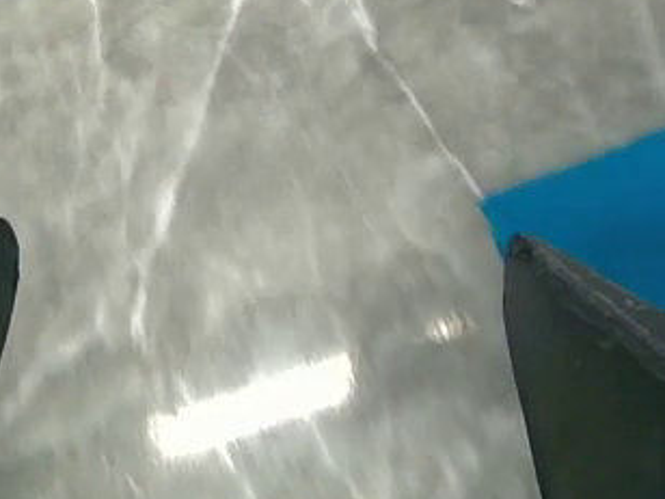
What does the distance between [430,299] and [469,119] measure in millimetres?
66

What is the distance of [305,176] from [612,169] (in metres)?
0.109

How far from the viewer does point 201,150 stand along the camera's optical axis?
328 mm

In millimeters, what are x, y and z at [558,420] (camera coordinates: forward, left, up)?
(123, -31, -24)

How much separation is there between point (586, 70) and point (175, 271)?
0.169 metres

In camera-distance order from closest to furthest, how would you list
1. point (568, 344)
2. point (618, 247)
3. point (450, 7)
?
point (568, 344) → point (618, 247) → point (450, 7)

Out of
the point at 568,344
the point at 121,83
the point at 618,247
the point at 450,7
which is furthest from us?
the point at 121,83

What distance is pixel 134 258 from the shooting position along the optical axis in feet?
1.085

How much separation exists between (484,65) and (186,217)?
127mm

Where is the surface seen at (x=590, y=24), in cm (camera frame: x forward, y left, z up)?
(30.1, -9.3, 8.1)

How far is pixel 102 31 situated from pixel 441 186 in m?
0.155

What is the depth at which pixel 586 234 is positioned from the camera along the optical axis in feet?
0.949

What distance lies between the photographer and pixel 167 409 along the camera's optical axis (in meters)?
0.323

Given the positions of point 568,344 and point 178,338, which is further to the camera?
point 178,338

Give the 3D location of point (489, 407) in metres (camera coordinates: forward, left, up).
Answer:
(0.299, -0.053, -0.053)

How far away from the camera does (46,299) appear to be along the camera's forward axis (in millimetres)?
337

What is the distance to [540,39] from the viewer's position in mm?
304

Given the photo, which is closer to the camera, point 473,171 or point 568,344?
point 568,344

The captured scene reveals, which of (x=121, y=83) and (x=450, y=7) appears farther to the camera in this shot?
(x=121, y=83)

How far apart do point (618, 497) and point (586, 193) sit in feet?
0.664

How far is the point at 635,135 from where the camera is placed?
0.295m

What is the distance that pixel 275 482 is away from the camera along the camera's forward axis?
312 mm

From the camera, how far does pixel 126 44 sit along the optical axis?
339 millimetres
